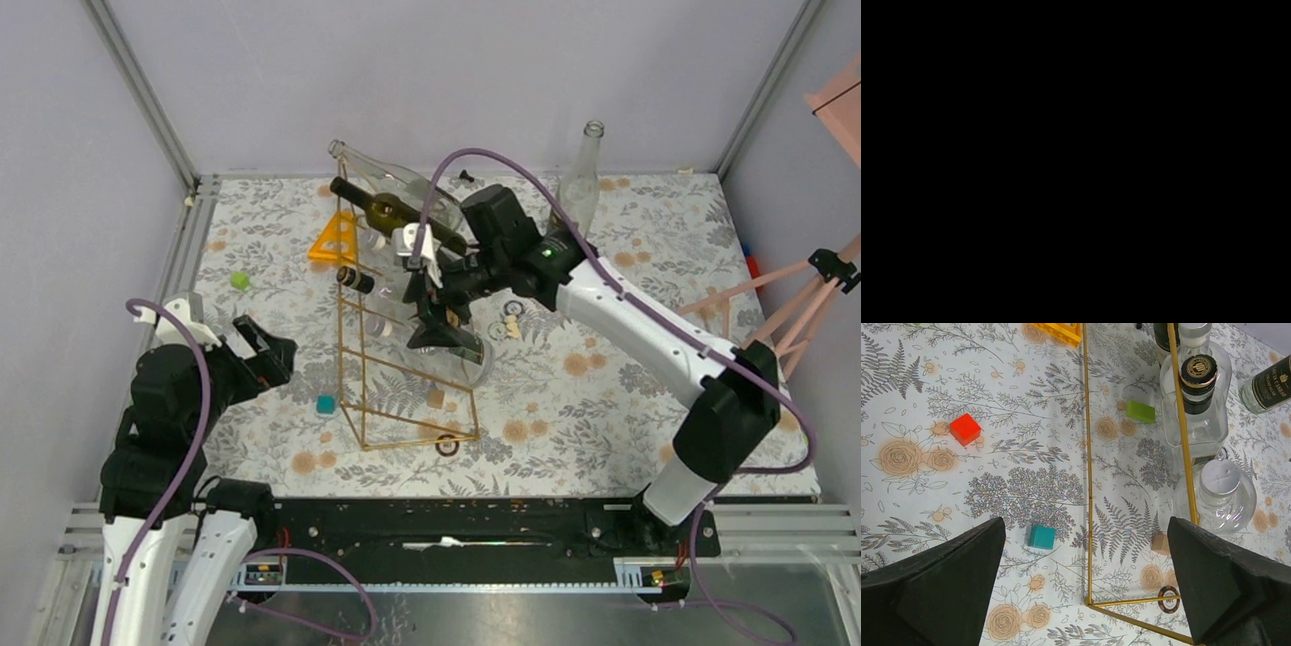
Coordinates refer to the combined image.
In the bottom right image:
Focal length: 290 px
**Please tell me the depth of the green cube at pixel (x=1141, y=411) as seen from the camera. [centimetres] No need to be exact. Reply in plain English.**
Roughly 48 cm.

**Please tell me the depth of the spot at pixel (x=984, y=547) as seen from the camera. [centimetres] No need to be exact. Reply in plain English.**
Roughly 12 cm.

**Please tell me the depth of the teal cube at pixel (x=1040, y=536) as seen from the camera. [centimetres] No need to be exact. Reply in plain English.**
Roughly 35 cm.

**Please tell me the depth of the red cube at pixel (x=964, y=430) as seen from the camera. [centimetres] No need to be exact. Reply in plain English.**
Roughly 34 cm.

